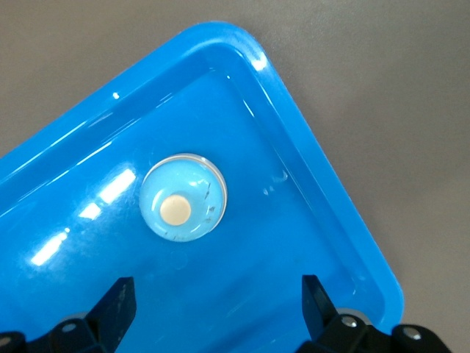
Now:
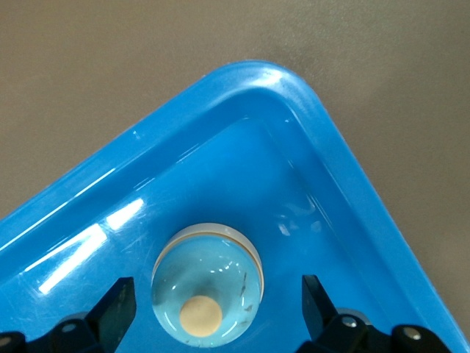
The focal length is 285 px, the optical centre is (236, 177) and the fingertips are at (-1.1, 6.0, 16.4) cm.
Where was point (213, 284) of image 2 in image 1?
[185, 189]
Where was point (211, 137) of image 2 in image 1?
[187, 85]
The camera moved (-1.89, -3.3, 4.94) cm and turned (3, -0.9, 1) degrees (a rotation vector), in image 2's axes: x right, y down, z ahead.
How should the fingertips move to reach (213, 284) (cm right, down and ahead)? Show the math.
In image 1: (185, 189)
Lens distortion: small
Without the rotation = (185, 189) rotated by (-3, 0.9, -1) degrees = (190, 205)
Parallax in y = 205 − 284 = -79 px
Pixels from centre = 205 − 177 = 28 px
Depth = (focal length × move down − pixels from centre × move ahead) / parallax = (285 × (-3.3) − 28 × 4.94) / (-79) = (-940.5 − 138.32) / (-79) = -1078.82 / (-79) = 13.7 cm
Right of the camera = (x − centre x) × depth / focal length = (213 − 236) × 13.7 / 285 = -1.1 cm
Down from the camera = (y − centre y) × depth / focal length = (284 − 177) × 13.7 / 285 = 5.1 cm
Offset = (right, down, depth) − fingertips = (-1.1, 5.1, 13.7) − (-1.1, 6.0, 16.4) = (0.0, -0.9, -2.7) cm
Between the fingers? maybe
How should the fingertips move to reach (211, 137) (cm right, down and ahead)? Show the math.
In image 1: (187, 85)
Lens distortion: small
Without the rotation = (187, 85) rotated by (-3, 0.9, -1) degrees = (191, 102)
Parallax in y = 102 − 137 = -35 px
Pixels from centre = 102 − 177 = -75 px
Depth = (focal length × move down − pixels from centre × move ahead) / parallax = (285 × (-3.3) − (-75) × 4.94) / (-35) = (-940.5 − (-370.5)) / (-35) = -570 / (-35) = 16.3 cm
Right of the camera = (x − centre x) × depth / focal length = (211 − 236) × 16.3 / 285 = -1.4 cm
Down from the camera = (y − centre y) × depth / focal length = (137 − 177) × 16.3 / 285 = -2.3 cm
Offset = (right, down, depth) − fingertips = (-1.4, -2.3, 16.3) − (-1.1, 6.0, 16.4) = (-0.3, -8.3, -0.1) cm
Between the fingers? no
